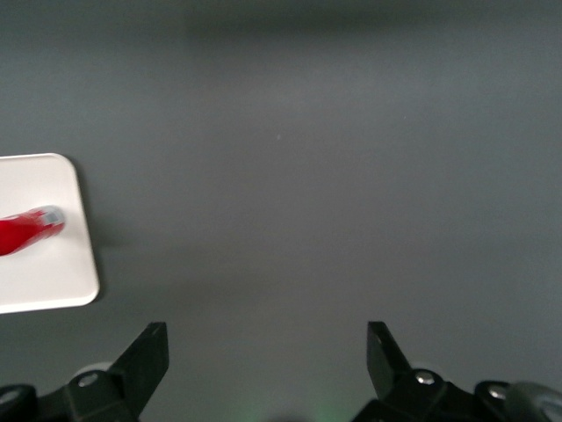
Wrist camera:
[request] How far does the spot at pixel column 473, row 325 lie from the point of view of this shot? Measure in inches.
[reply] 25.8 inches
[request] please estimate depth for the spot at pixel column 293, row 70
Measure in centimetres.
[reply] 54.2 centimetres
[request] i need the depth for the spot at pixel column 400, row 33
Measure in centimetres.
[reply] 54.1 centimetres
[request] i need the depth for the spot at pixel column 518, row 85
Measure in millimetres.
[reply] 571 millimetres
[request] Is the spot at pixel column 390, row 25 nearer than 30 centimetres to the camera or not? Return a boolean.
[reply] False
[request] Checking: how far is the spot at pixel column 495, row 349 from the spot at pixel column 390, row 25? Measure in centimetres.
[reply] 64.1 centimetres
